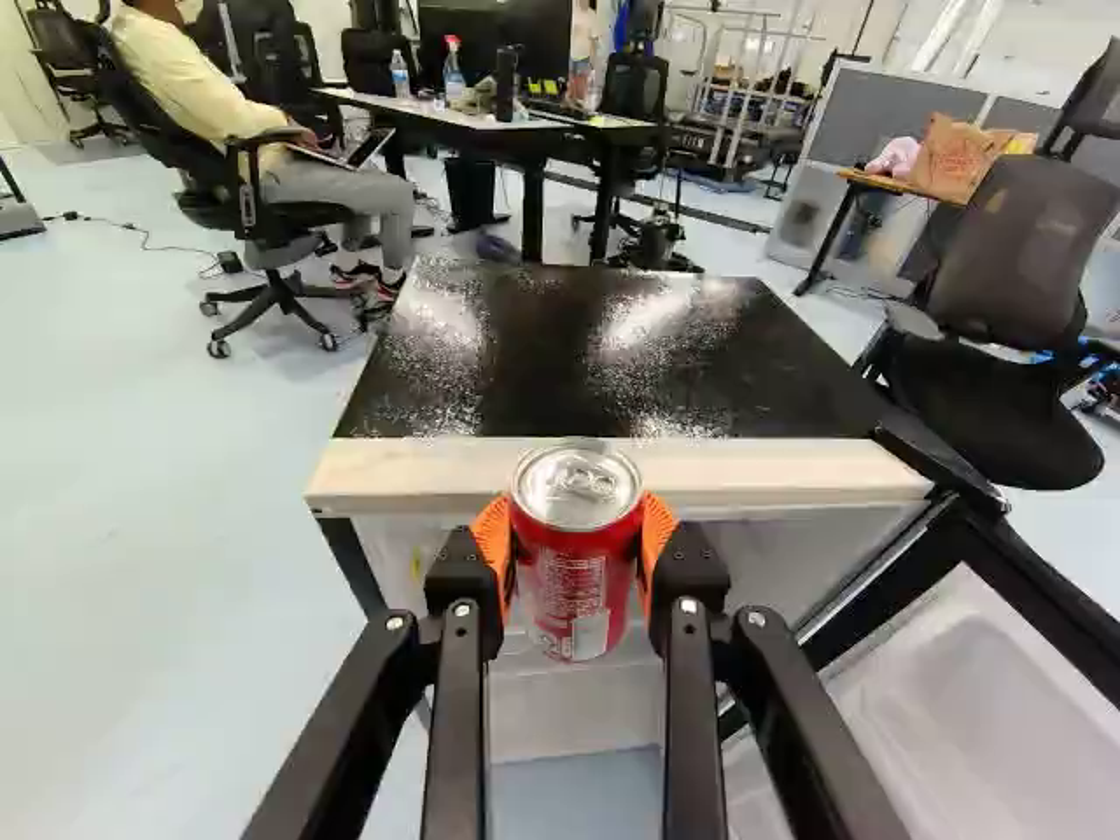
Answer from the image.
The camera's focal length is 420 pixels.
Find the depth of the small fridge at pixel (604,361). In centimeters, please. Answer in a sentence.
The small fridge at pixel (604,361) appears at a camera distance of 38 cm.
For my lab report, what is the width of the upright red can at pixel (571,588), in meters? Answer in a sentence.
A gripper closing on the upright red can at pixel (571,588) needs an opening of about 0.05 m.
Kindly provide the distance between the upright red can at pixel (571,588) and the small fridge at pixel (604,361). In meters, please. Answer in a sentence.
The distance separating the upright red can at pixel (571,588) and the small fridge at pixel (604,361) is roughly 0.25 m.
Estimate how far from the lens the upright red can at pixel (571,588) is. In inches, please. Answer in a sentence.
The range from the camera to the upright red can at pixel (571,588) is 7 in.
